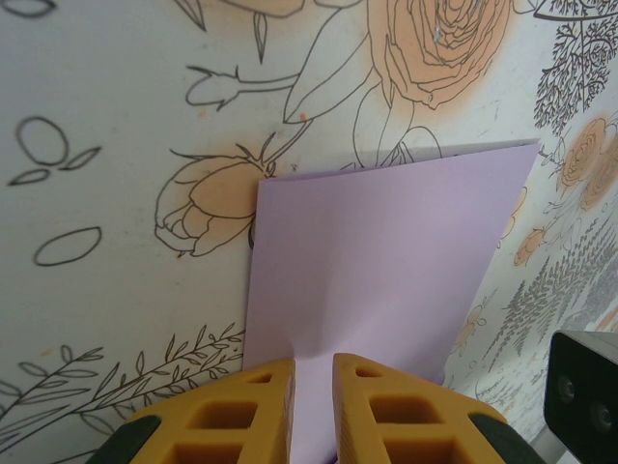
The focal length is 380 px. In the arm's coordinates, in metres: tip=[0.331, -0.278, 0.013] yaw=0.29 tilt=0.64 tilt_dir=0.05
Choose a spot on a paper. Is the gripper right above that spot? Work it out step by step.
Paper: at (370, 263)
Spot straight below the gripper: (305, 366)
Error right in the image ≈ 0.019 m
Error up in the image ≈ 0.025 m
Image right, in the arm's axes = (cos(yaw), sin(yaw)) = (cos(0.29), sin(0.29)) = (0.958, 0.286)
Image up, in the arm's axes = (-sin(yaw), cos(yaw)) = (-0.286, 0.958)
Move = error right · image right + error up · image up = 0.019 · (0.958, 0.286) + 0.025 · (-0.286, 0.958) = (0.011, 0.029) m
Goal = tip + move = (0.331, -0.278) + (0.011, 0.029) = (0.342, -0.249) m
Distance to move = √(0.011² + 0.029²) = 0.031 m
Lined up (within 0.02 m)? 0.031 ≥ 0.02, so no
